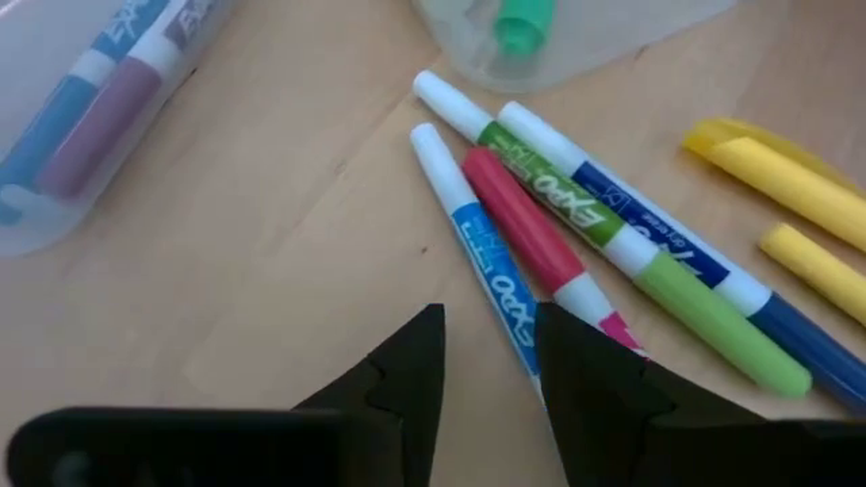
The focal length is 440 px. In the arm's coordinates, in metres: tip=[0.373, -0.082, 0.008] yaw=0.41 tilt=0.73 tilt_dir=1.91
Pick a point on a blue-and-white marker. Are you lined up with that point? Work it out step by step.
Blue-and-white marker: pixel (497, 272)
Going straight down, the gripper lands at: (471, 333)
Gap right in the image ~ 0.006 m
Gap up in the image ~ 0.014 m
Image right, in the arm's axes = (cos(yaw), sin(yaw)) = (cos(0.41), sin(0.41)) = (0.917, 0.399)
Image up, in the arm's axes = (-sin(yaw), cos(yaw)) = (-0.399, 0.917)
Move = gap right * image right + gap up * image up = 0.006 * (0.917, 0.399) + 0.014 * (-0.399, 0.917) = (0.000, 0.015) m
Target = tip + move = (0.373, -0.082) + (0.000, 0.015) = (0.373, -0.067) m
Distance to move = sqrt(0.000**2 + 0.015**2) = 0.015 m
Lined up (within 0.02 m)? 0.015 < 0.02, so yes
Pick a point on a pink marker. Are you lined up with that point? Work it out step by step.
Pink marker: pixel (533, 237)
Going straight down, the gripper lands at: (471, 333)
Gap right in the image ~ 0.017 m
Gap up in the image ~ 0.024 m
Image right, in the arm's axes = (cos(yaw), sin(yaw)) = (cos(0.41), sin(0.41)) = (0.917, 0.399)
Image up, in the arm's axes = (-sin(yaw), cos(yaw)) = (-0.399, 0.917)
Move = gap right * image right + gap up * image up = 0.017 * (0.917, 0.399) + 0.024 * (-0.399, 0.917) = (0.006, 0.029) m
Target = tip + move = (0.373, -0.082) + (0.006, 0.029) = (0.379, -0.053) m
Distance to move = sqrt(0.006**2 + 0.029**2) = 0.030 m
Lined up (within 0.02 m)? 0.030 >= 0.02, so no
